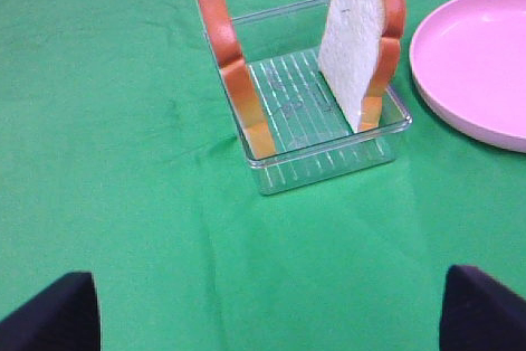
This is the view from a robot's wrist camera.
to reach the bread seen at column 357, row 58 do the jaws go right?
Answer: Yes
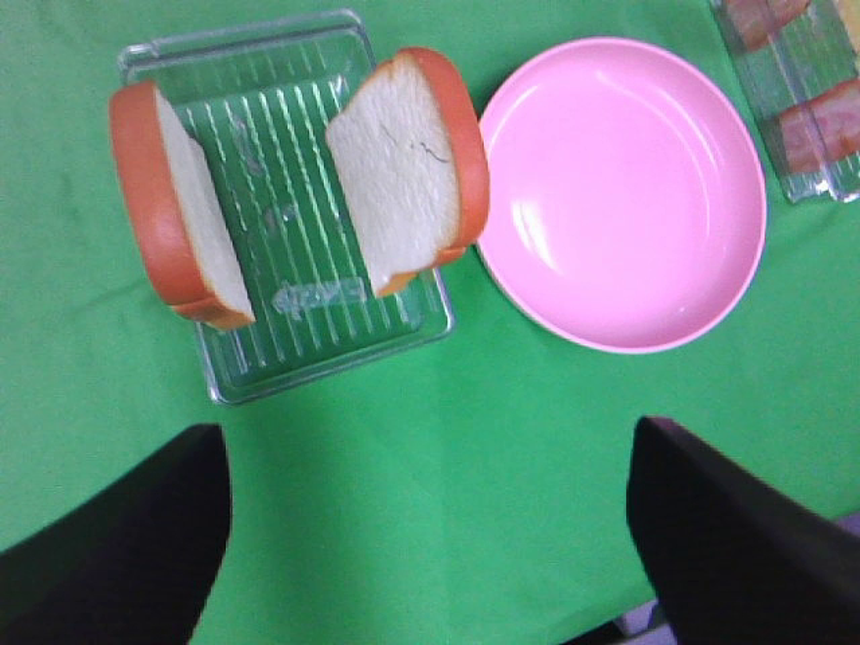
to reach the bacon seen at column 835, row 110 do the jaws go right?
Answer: Yes
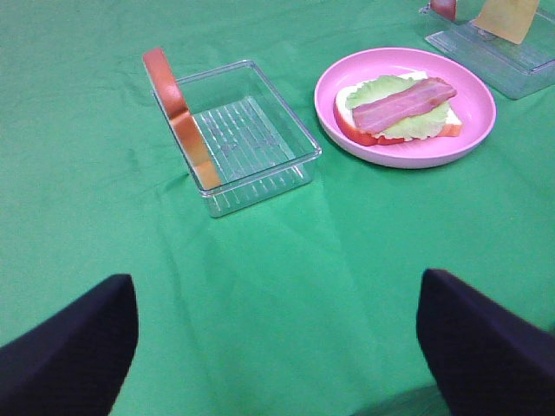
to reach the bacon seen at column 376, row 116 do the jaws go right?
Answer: Yes
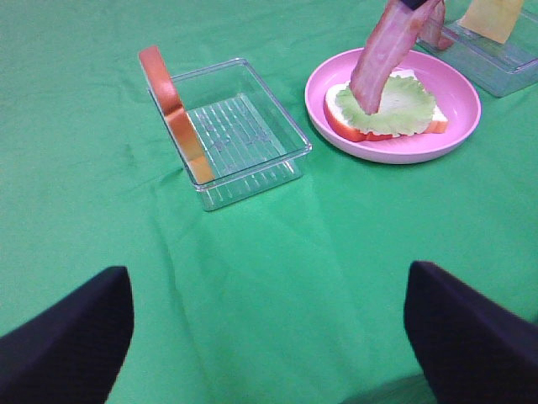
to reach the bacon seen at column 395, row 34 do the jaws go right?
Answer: Yes
